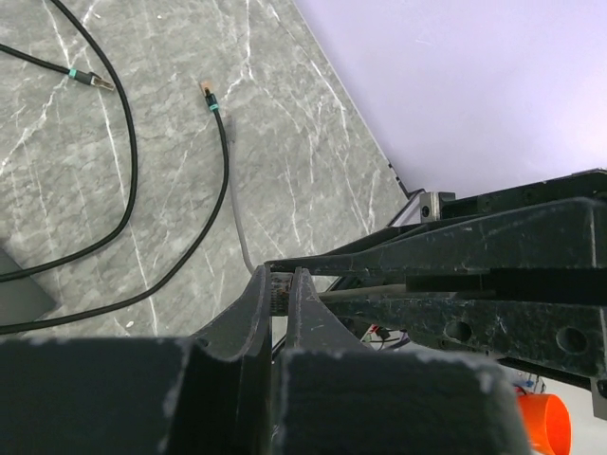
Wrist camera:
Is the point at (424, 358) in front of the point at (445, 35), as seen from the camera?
Yes
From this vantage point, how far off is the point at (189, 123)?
47.1 centimetres.
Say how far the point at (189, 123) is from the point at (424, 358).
Just about 48.6 centimetres.
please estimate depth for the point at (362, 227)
The camera is 62.1 centimetres from the point at (362, 227).
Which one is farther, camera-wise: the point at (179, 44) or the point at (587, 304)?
The more distant is the point at (179, 44).
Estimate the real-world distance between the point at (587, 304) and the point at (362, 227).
Roughly 50.7 centimetres.
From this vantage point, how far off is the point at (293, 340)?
The point at (293, 340) sits about 7.7 centimetres away.
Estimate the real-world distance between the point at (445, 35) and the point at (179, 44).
approx 39.6 centimetres
